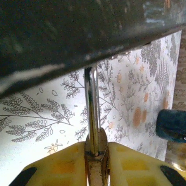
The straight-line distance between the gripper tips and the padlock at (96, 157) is 1.9 cm.
